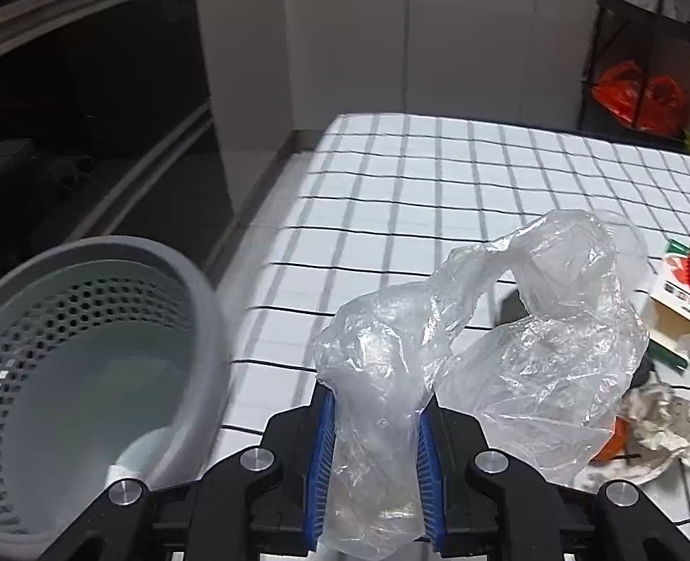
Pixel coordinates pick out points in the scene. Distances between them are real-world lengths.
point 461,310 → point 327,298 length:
19.3 cm
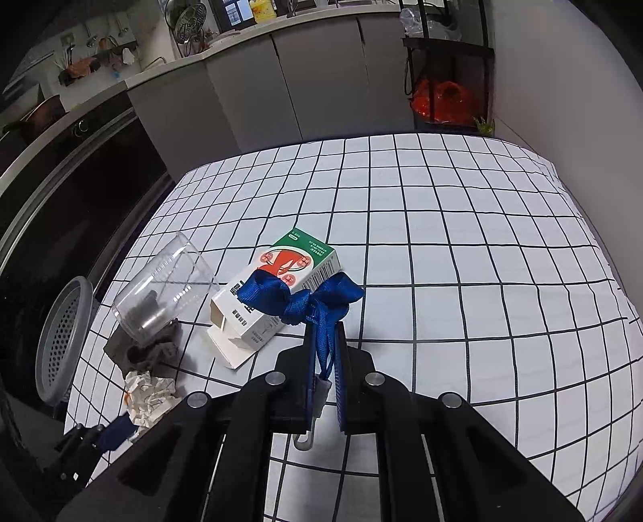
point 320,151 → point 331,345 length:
33.7 cm
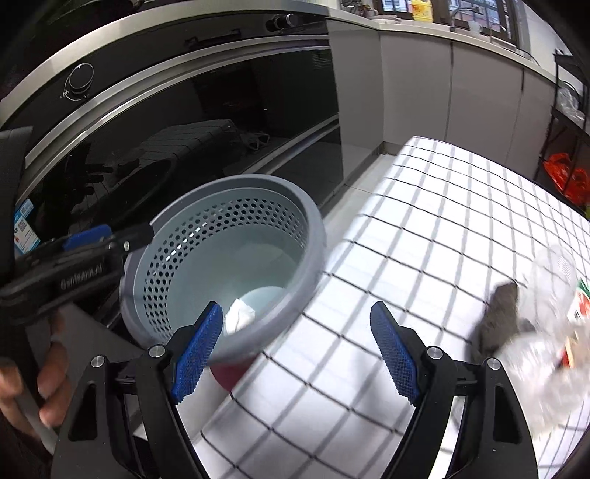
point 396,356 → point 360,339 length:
9.6 cm
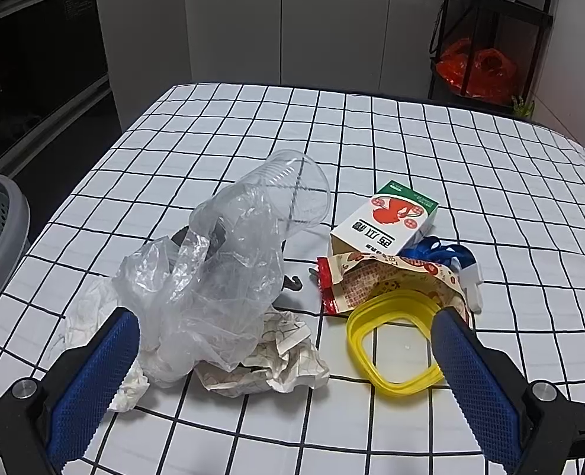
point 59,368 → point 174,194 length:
29.4 cm
